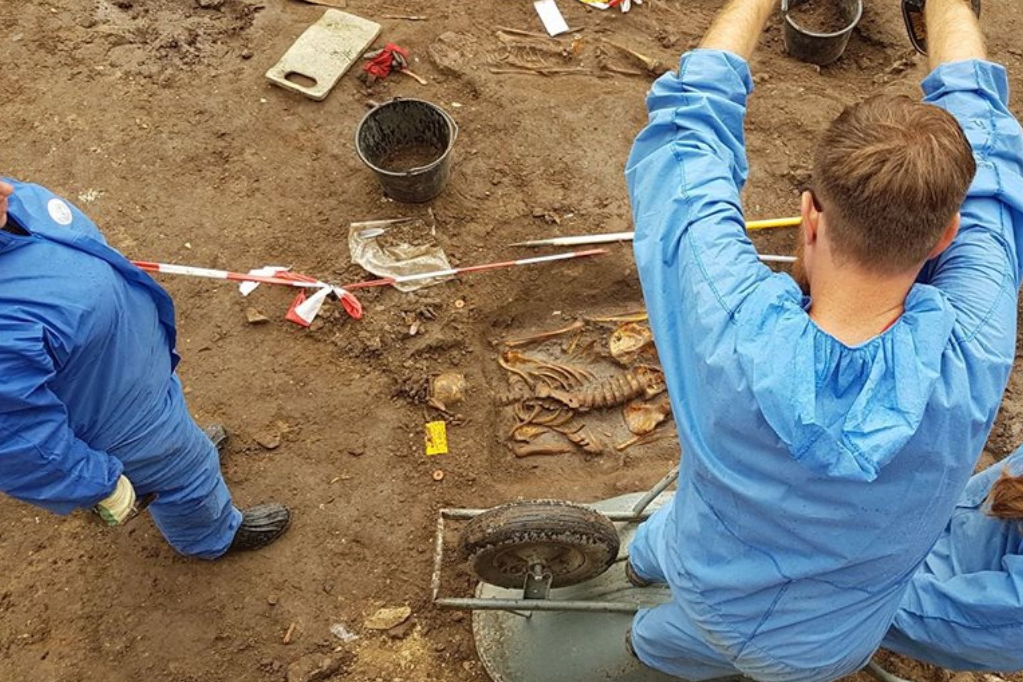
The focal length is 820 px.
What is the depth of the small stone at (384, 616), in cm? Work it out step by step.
Endpoints: (363, 622), (411, 615)
Physical size ≈ 23.3 cm
Size in the image = √((411 − 363)² + (622 − 615)²) = 49 px
Distance from the camera = focal length × physical size / size in the image = 820 × 23.3 / 49 = 389.9 cm
